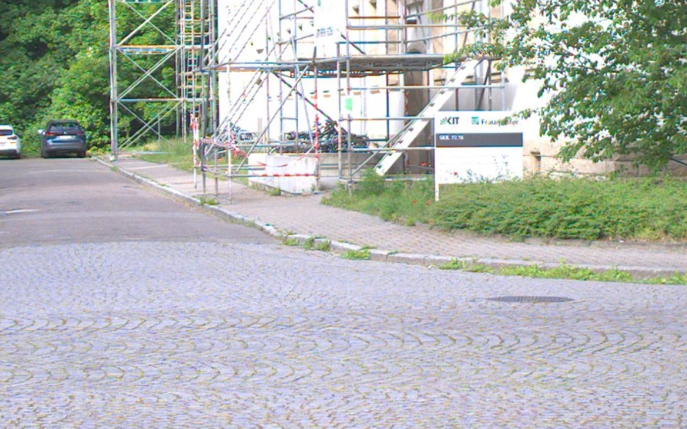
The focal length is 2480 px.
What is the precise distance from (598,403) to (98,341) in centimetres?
452

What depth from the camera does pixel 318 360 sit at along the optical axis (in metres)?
15.7

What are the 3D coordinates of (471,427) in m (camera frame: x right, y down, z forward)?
(0.62, 1.03, 12.11)

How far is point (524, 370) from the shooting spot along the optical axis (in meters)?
15.0

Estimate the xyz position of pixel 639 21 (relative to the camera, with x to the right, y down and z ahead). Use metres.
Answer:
(4.17, -2.69, 34.70)

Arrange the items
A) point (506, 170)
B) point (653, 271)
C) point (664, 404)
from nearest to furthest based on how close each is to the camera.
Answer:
point (664, 404) → point (653, 271) → point (506, 170)

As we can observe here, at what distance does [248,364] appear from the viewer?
15.3 metres

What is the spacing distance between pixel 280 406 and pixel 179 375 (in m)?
2.04

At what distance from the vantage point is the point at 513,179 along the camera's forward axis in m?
34.7

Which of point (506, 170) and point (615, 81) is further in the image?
point (506, 170)

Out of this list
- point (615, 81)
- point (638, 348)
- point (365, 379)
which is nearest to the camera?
point (365, 379)

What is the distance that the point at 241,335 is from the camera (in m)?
17.1

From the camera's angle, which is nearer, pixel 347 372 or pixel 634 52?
pixel 347 372

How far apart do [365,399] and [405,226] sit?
2017 cm

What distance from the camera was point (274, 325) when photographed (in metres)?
17.8

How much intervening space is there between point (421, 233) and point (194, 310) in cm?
1249

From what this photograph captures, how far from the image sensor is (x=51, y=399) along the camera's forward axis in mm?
13587

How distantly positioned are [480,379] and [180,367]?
75.2 inches

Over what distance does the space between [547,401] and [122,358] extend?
139 inches

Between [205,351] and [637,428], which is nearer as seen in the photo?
[637,428]

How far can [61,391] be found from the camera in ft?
46.3

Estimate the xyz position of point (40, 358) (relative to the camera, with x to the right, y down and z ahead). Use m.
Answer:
(-1.92, 0.91, 15.76)

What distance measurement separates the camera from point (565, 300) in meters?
21.0
